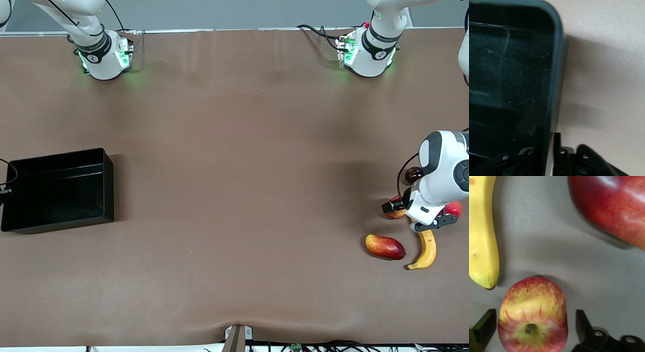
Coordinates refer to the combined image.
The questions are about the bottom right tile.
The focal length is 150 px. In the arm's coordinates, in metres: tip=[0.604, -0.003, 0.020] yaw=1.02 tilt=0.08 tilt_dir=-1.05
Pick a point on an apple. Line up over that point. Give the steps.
Apple: pixel (532, 315)
Spot straight below the gripper: (535, 319)
Error right in the picture ~ 0.003 m
Error up in the picture ~ 0.026 m
Picture right, in the arm's axes = (cos(yaw), sin(yaw)) = (cos(1.02), sin(1.02)) = (0.523, 0.852)
Picture up, in the arm's axes = (-sin(yaw), cos(yaw)) = (-0.852, 0.523)
Move = error right * picture right + error up * picture up = 0.003 * (0.523, 0.852) + 0.026 * (-0.852, 0.523) = (-0.021, 0.016) m
Goal = tip + move = (0.604, -0.003) + (-0.021, 0.016) = (0.583, 0.013) m
Distance to move = sqrt((-0.021)**2 + 0.016**2) = 0.026 m
Lined up before moving (within 0.02 m)? 0.026 >= 0.02, so no
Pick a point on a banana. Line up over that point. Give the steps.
Banana: pixel (474, 226)
Spot straight below the gripper: (535, 319)
Error right in the picture ~ -0.053 m
Error up in the picture ~ 0.099 m
Picture right, in the arm's axes = (cos(yaw), sin(yaw)) = (cos(1.02), sin(1.02)) = (0.523, 0.852)
Picture up, in the arm's axes = (-sin(yaw), cos(yaw)) = (-0.852, 0.523)
Move = error right * picture right + error up * picture up = -0.053 * (0.523, 0.852) + 0.099 * (-0.852, 0.523) = (-0.112, 0.007) m
Goal = tip + move = (0.604, -0.003) + (-0.112, 0.007) = (0.492, 0.004) m
Distance to move = sqrt((-0.112)**2 + 0.007**2) = 0.112 m
Lined up before moving (within 0.02 m)? 0.112 >= 0.02, so no
